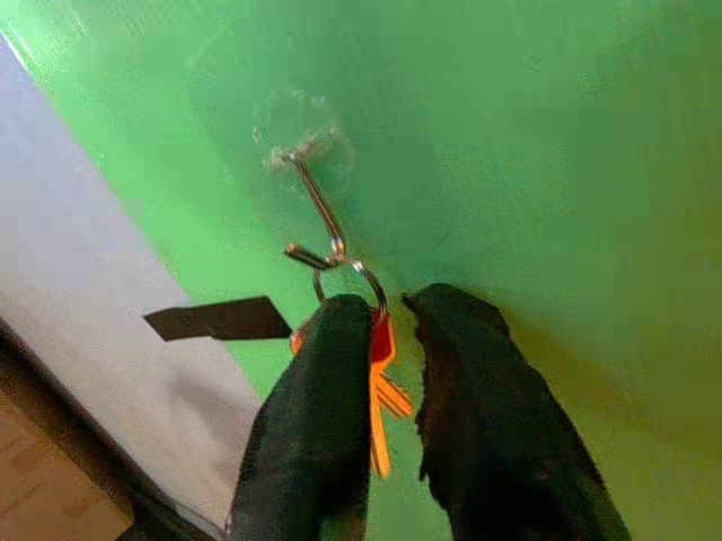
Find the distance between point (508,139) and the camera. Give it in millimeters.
72 millimeters

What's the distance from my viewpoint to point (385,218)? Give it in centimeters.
9.6 centimeters

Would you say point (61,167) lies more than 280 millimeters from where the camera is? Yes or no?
No

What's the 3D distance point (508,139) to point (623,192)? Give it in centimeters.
1.9 centimeters

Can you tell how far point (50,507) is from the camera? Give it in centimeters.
49.4 centimeters

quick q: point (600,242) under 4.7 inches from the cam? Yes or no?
Yes

